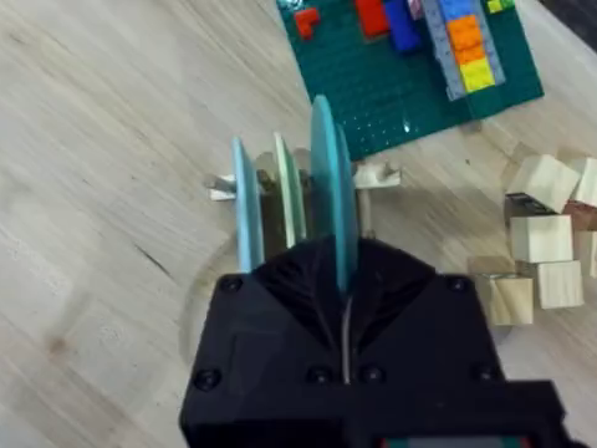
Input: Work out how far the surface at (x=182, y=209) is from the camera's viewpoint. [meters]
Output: It's about 0.321 m away.
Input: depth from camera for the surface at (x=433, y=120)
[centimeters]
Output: It's about 31.3 cm away.
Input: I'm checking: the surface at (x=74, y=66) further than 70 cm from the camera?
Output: No.
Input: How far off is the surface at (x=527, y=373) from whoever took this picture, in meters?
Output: Roughly 0.315 m from the viewpoint.
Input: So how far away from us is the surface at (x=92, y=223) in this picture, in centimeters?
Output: Close to 32.3 cm.
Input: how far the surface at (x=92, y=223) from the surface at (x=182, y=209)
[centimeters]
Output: That's roughly 6.0 cm.
